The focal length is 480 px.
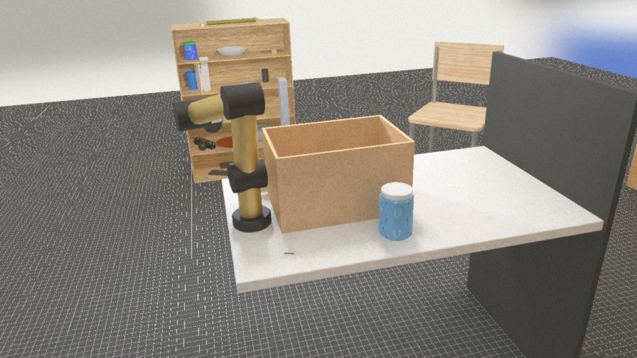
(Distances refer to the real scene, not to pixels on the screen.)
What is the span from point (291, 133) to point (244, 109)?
1.076 feet

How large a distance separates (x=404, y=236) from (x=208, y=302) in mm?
1181

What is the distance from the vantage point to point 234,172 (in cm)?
126.7

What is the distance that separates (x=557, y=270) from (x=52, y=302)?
2.062 meters

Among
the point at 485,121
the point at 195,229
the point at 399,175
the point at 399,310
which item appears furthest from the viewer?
the point at 195,229

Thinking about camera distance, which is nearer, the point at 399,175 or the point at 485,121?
the point at 399,175

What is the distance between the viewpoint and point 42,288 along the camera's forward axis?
2266mm

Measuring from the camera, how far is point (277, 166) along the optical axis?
4.069 feet

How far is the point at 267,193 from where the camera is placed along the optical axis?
1.551 m

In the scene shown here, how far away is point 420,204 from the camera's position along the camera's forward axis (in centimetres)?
144.9

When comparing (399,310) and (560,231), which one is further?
(399,310)

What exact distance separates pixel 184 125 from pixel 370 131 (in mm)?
576

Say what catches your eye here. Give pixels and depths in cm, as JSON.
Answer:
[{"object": "jar", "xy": [396, 211], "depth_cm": 122.6}]

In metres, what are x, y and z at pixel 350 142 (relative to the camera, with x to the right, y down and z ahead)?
(0.103, -0.116, 1.543)

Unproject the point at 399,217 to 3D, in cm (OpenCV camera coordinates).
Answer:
(20.5, 9.7, 123.2)

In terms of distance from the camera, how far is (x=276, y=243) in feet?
4.185

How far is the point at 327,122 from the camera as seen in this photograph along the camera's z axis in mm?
1496

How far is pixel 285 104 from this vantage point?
2.823m
